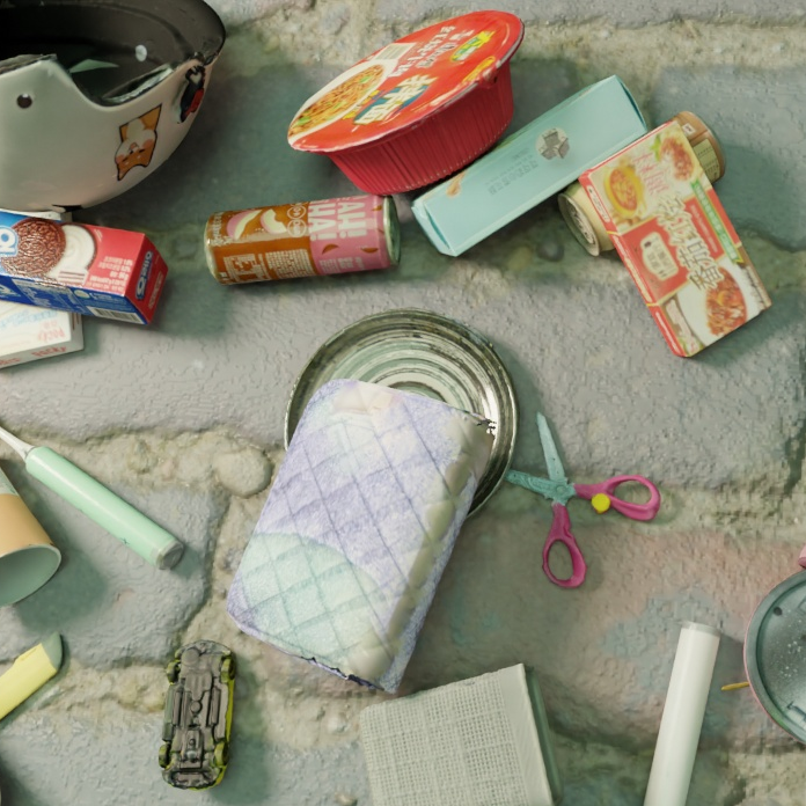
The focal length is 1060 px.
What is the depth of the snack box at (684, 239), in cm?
76.2
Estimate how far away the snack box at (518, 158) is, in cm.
80.0
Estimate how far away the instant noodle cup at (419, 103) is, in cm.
80.4
